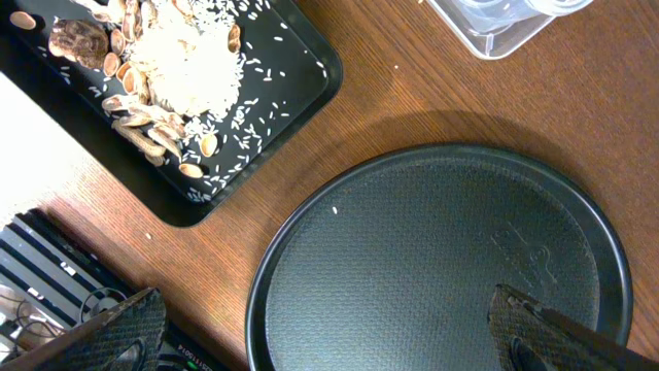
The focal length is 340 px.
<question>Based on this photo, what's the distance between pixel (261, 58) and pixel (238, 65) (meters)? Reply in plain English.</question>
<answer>Measured point to point, pixel (261, 58) and pixel (238, 65) are 0.020 meters apart.</answer>
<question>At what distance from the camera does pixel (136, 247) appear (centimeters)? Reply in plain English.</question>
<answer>In camera coordinates, pixel (136, 247) has a depth of 31.5 centimeters.</answer>
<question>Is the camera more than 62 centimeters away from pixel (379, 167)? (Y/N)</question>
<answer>N.</answer>
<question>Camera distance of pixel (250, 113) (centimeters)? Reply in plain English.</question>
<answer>Looking through the camera, pixel (250, 113) is about 28.9 centimeters away.</answer>
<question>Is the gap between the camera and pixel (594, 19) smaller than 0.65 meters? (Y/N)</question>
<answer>Y.</answer>
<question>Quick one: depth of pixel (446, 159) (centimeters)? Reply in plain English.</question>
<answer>The depth of pixel (446, 159) is 29.6 centimeters.</answer>
